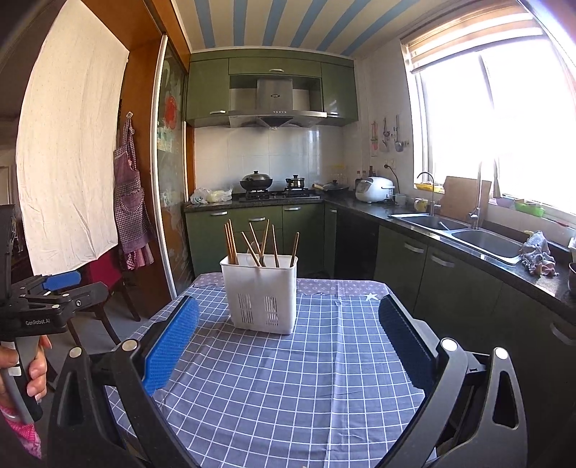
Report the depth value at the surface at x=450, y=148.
~117.2cm

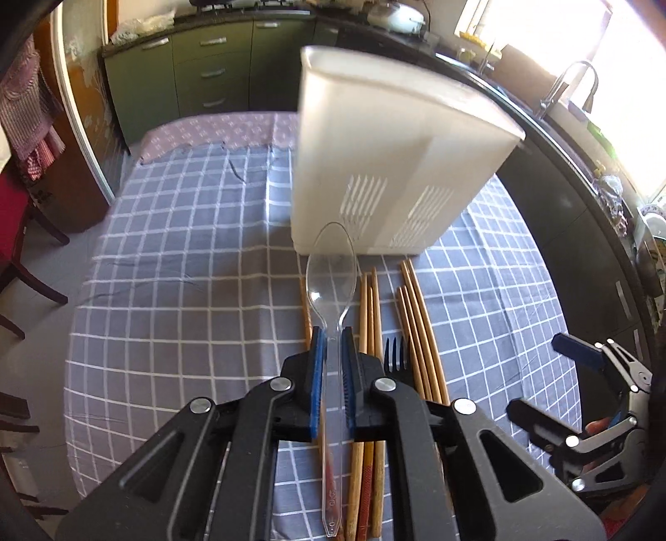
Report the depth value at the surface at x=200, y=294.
~19.3cm

